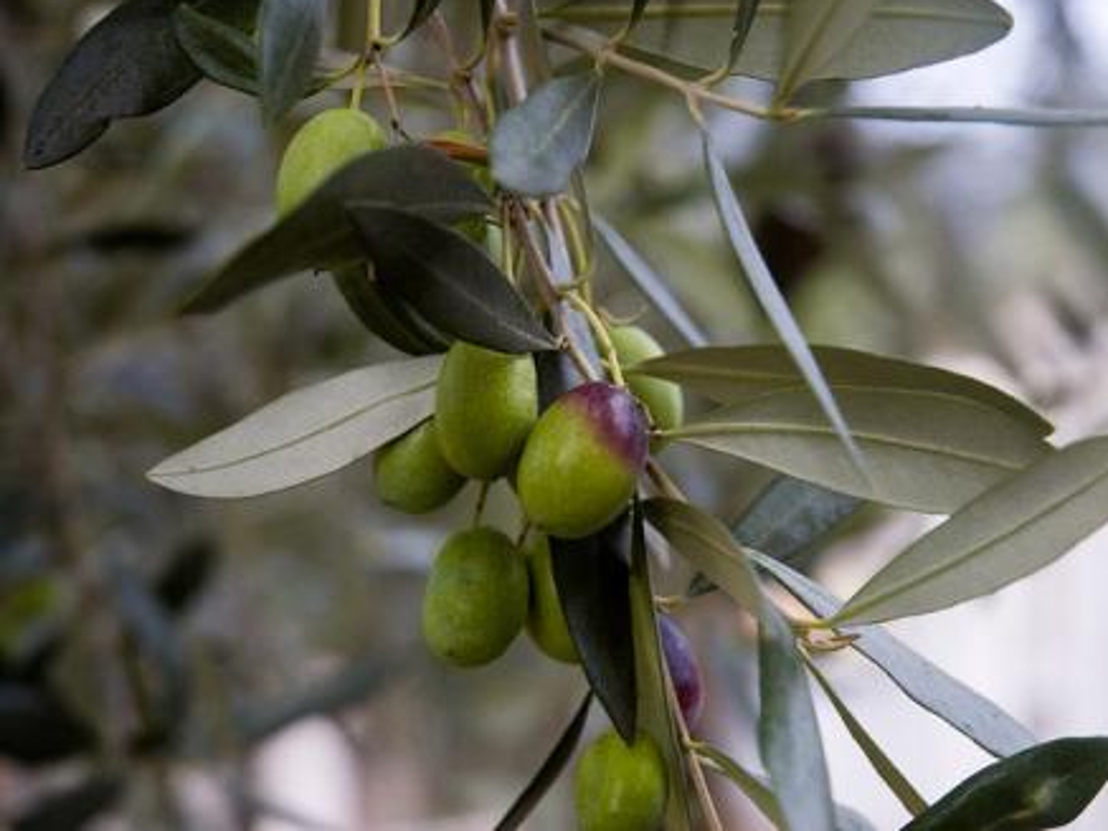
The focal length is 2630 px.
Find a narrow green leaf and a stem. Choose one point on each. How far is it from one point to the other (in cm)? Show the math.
Narrow green leaf: pixel (837, 371), depth ~ 35.1 cm
Stem: pixel (665, 79), depth ~ 36.3 cm
Gap across the image ~ 4.6 cm
Depth gap = 36.3 - 35.1 = 1.2 cm
Straight-line distance = sqrt(gap across the image**2 + depth gap**2) = sqrt(4.6**2 + 1.2**2) = 4.8 cm
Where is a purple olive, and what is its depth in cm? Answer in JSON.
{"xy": [683, 672], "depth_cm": 36.6}
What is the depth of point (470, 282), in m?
0.33
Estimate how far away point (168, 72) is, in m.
0.35
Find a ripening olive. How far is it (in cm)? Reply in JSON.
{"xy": [581, 459], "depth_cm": 32.8}
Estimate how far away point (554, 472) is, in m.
0.33
